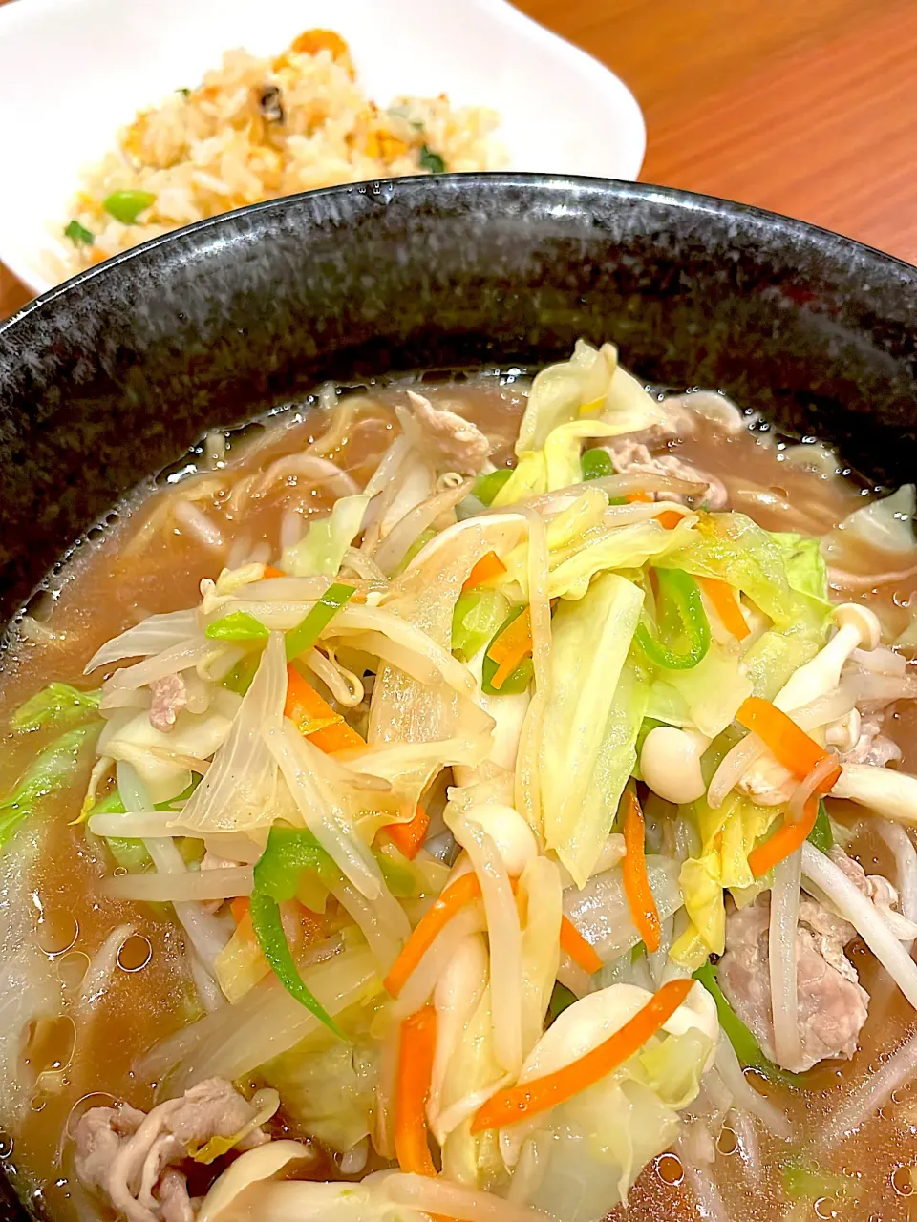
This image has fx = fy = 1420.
What distance separates the shimeji mushroom at <815, 688> from the carrot strip at <581, 1067>?
a: 15.1 cm
b: 8.6 cm
b

The shredded cabbage at <588, 720> and pixel <38, 816>: distance?
a: 3.5 cm
b: 5.1 cm
c: 10.8 cm
d: 7.4 cm
c

Give me the range from the camera to the shimeji mushroom at <815, 688>.
a: 27.0 cm
b: 55.9 cm
a

Q: distance between pixel <808, 352> and pixel <292, 595>?
a: 21.7 cm
b: 13.2 cm
b

Which of these two is further from the camera: the shredded cabbage at <588, 720>, pixel <313, 212>?
a: the shredded cabbage at <588, 720>
b: pixel <313, 212>
b

What's the depth to the carrot strip at <581, 1067>?
a: 22.9 cm
b: 45.3 cm
c: 89.7 cm
a

Tell me how far into the scene pixel <808, 352> sits, measured from the camera.
a: 31.7 cm
b: 15.4 cm
a

How far away does pixel <38, 816> sit from the point where this was shot?
a: 52.6 cm
b: 27.4 cm
b

